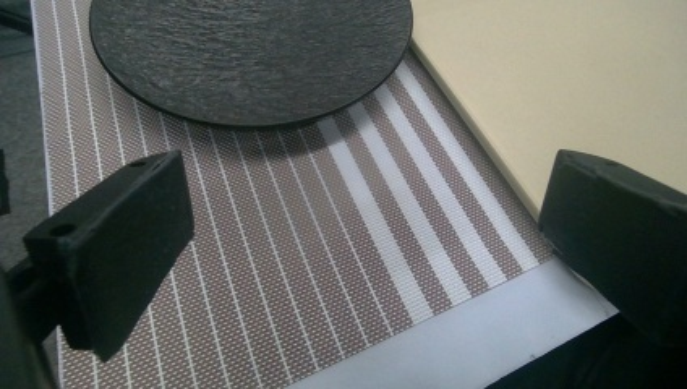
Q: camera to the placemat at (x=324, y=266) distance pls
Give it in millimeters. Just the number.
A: 179
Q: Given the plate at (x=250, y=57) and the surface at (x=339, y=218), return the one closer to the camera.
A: surface at (x=339, y=218)
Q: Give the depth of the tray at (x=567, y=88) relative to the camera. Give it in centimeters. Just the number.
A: 24.4
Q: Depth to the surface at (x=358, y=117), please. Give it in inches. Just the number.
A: 8.8
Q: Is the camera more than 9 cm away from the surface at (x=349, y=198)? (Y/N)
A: Y
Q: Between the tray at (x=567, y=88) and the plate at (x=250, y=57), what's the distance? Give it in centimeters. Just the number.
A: 21.8
